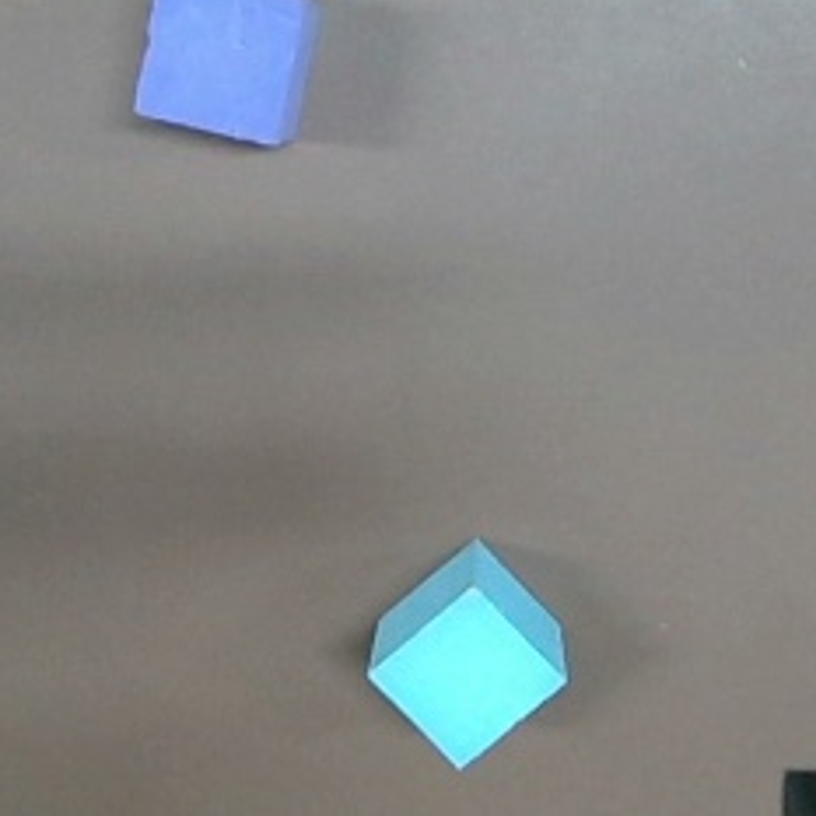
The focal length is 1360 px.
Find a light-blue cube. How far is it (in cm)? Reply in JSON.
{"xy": [464, 663], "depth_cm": 57.0}
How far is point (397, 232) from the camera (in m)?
0.597
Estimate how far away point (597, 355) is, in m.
0.605
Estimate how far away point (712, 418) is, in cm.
60.8
